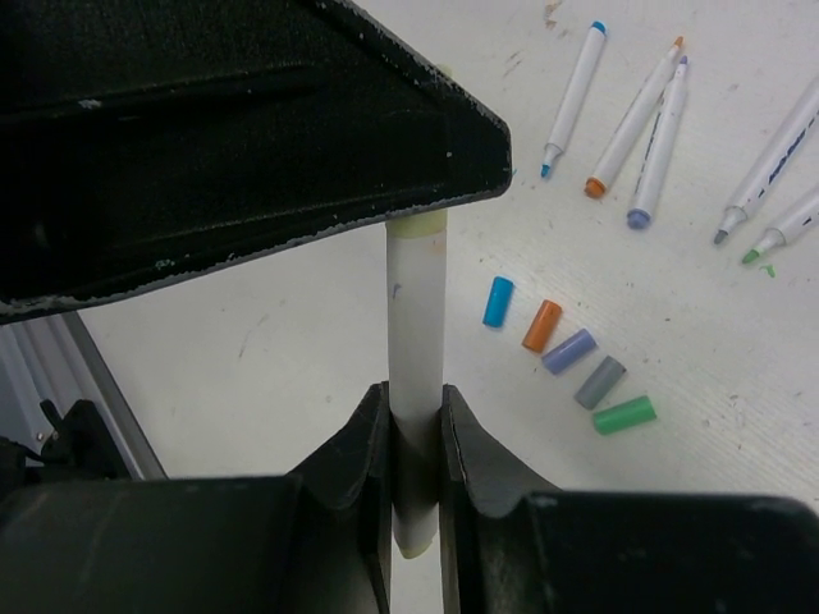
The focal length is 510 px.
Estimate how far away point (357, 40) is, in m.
0.072
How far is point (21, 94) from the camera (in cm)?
6.2
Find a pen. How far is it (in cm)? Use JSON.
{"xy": [746, 201], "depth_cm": 26.3}
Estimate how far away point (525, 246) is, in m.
0.321
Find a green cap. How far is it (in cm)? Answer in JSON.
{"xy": [635, 412], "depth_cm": 26.3}
